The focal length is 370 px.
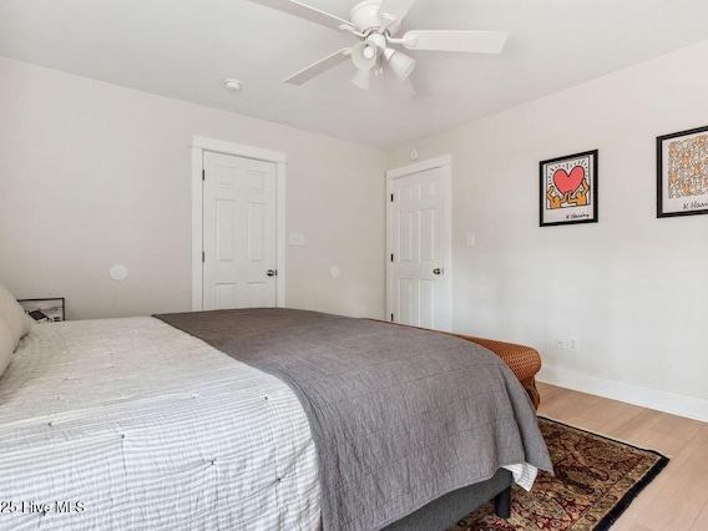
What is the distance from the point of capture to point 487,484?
3.98ft

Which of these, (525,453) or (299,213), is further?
(299,213)

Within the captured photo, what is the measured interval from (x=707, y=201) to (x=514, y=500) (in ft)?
7.09

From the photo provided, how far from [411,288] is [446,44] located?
2.68 meters

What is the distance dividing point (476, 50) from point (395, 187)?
2.52m

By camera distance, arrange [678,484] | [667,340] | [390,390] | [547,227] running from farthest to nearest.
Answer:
1. [547,227]
2. [667,340]
3. [678,484]
4. [390,390]

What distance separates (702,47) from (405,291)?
302 cm

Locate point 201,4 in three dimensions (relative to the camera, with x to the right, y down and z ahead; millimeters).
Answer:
(-806, -1385, 1976)

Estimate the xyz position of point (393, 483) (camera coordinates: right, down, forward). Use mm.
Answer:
(101, 551, 924)

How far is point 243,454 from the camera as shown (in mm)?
729

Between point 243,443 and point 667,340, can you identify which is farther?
point 667,340

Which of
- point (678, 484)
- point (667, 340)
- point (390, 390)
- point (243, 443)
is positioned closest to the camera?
point (243, 443)

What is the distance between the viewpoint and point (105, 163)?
286 cm

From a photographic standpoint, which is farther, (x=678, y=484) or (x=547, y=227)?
(x=547, y=227)

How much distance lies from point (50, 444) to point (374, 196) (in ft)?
13.0

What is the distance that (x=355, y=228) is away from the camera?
4.21 meters

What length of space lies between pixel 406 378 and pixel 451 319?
108 inches

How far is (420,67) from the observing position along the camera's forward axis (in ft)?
8.27

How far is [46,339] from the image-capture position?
1505mm

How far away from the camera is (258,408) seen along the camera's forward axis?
0.80 metres

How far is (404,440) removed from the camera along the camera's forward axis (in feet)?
3.14

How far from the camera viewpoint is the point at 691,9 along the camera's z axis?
1.91 metres

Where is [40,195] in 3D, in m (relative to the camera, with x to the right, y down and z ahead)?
(-2.18, -0.49, 2.64)
